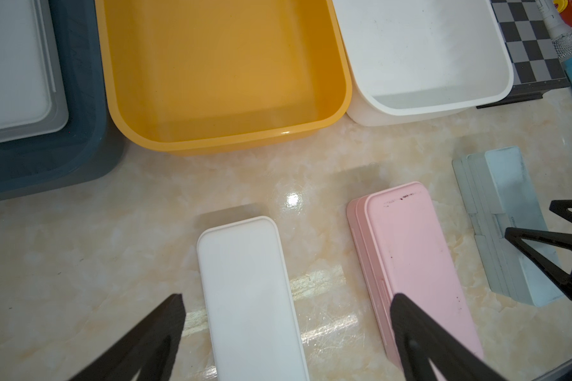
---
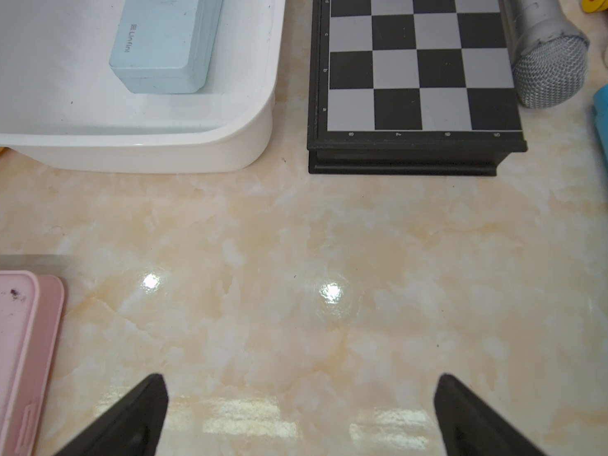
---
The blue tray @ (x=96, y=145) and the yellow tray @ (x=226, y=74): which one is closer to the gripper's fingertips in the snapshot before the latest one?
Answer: blue tray
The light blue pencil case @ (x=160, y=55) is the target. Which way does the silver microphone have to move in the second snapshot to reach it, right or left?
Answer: left
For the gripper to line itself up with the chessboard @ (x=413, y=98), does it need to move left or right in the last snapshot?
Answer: right
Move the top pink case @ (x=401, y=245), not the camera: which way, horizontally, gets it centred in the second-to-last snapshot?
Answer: left
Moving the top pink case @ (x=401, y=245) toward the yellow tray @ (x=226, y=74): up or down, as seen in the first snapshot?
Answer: up
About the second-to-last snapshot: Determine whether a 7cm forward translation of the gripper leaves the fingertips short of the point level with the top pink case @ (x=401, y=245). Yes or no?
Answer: yes
